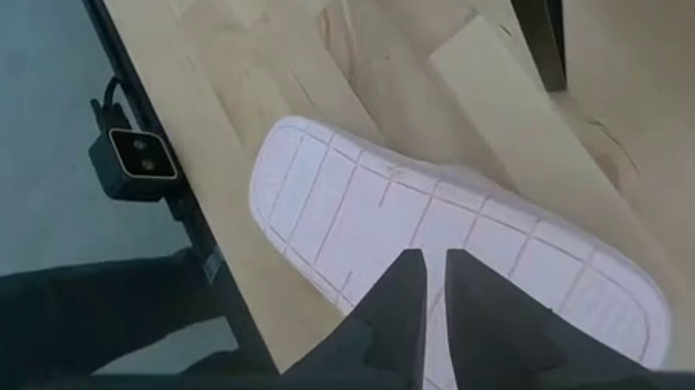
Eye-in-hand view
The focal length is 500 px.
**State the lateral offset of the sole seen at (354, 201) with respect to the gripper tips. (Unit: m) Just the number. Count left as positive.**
+0.031

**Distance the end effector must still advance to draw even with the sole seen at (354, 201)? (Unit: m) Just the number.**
0.146

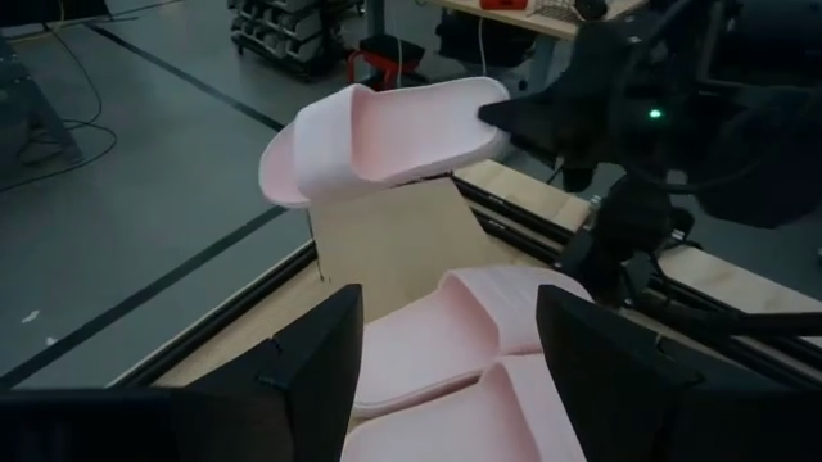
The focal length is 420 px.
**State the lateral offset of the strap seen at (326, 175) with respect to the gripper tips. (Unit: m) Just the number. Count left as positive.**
+0.079

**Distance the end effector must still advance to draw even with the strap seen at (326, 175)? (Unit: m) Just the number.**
0.227

